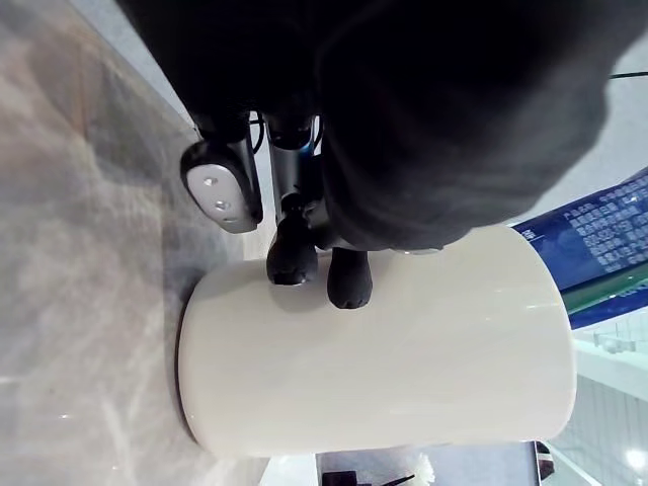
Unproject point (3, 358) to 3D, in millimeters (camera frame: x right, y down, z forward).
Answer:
(-70, 22, 64)

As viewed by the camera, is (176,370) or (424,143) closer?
(424,143)

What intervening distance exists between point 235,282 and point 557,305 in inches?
4.77

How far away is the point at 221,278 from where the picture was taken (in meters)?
0.133

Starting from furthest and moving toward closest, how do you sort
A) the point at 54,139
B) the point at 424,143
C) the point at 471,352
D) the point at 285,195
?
the point at 285,195
the point at 471,352
the point at 54,139
the point at 424,143

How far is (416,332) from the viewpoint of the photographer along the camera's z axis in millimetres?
108

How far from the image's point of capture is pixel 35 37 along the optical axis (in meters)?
0.078

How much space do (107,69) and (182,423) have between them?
0.131 meters

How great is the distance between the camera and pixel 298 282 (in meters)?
0.106

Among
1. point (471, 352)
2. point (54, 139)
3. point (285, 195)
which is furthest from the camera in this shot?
point (285, 195)

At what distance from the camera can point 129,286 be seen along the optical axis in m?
0.102

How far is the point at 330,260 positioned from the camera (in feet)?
0.398

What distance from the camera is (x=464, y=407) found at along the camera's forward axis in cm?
10.8

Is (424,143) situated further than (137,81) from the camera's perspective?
No

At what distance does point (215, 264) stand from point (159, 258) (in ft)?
0.145

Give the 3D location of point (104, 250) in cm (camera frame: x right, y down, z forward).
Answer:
(-7.0, -0.2, 9.4)

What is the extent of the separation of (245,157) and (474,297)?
91mm

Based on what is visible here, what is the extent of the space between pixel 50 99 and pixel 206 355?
9.2cm

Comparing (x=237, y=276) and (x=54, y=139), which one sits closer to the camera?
(x=54, y=139)

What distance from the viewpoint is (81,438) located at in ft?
0.259

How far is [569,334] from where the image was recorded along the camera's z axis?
10.5cm

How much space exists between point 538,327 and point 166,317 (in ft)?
0.441

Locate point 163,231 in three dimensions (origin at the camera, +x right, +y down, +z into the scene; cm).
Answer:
(-6.8, -1.0, 12.3)
